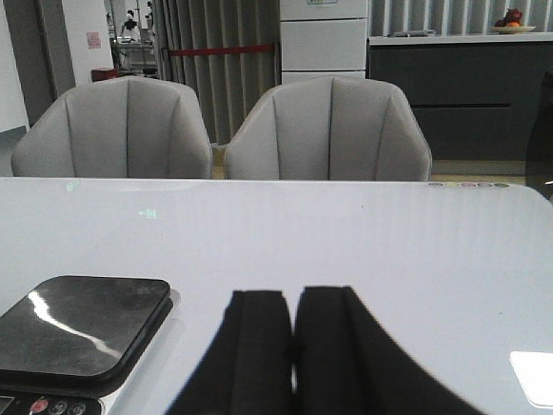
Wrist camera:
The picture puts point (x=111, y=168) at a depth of 124.5 cm.
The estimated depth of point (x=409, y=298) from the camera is 50.3 cm.
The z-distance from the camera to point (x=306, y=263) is 58.5 cm.
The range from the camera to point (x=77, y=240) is 67.3 cm.
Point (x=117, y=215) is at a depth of 75.9 cm.
